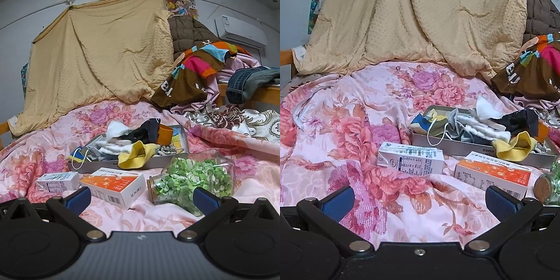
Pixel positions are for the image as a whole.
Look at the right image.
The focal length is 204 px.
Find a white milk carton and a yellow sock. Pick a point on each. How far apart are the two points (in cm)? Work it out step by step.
White milk carton: at (411, 160), depth ≈ 33.7 cm
Yellow sock: at (515, 148), depth ≈ 39.7 cm
Gap in the image plane ≈ 21.7 cm
Depth gap = 39.7 - 33.7 = 6.0 cm
Total distance = √(gap in the image plane² + depth gap²) = √(21.7² + 6.0²) = 22.5 cm
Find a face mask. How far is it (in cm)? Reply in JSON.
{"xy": [445, 128], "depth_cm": 43.7}
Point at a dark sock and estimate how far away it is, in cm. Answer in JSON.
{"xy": [521, 121], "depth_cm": 42.3}
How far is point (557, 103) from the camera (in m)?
0.65
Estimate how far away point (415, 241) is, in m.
0.17
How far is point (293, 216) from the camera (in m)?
0.08
